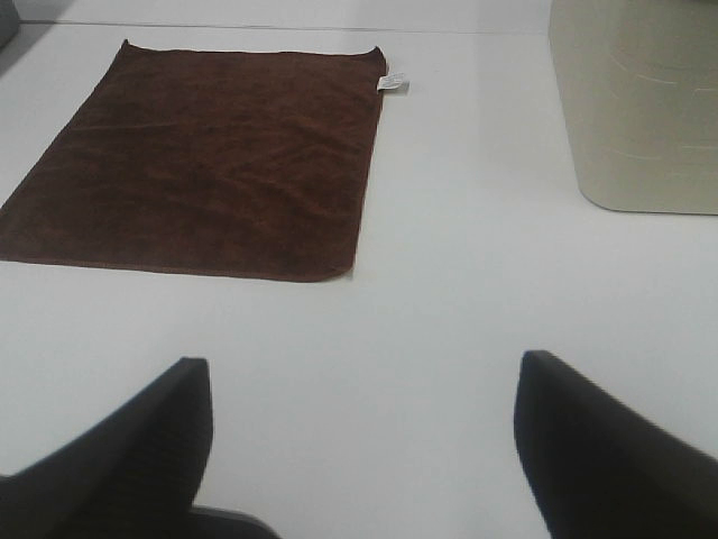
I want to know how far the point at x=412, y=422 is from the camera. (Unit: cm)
37.7 cm

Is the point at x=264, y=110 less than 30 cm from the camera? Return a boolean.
false

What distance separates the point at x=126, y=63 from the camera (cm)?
69.1 cm

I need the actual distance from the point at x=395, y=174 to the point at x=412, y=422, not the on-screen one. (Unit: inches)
9.8 in

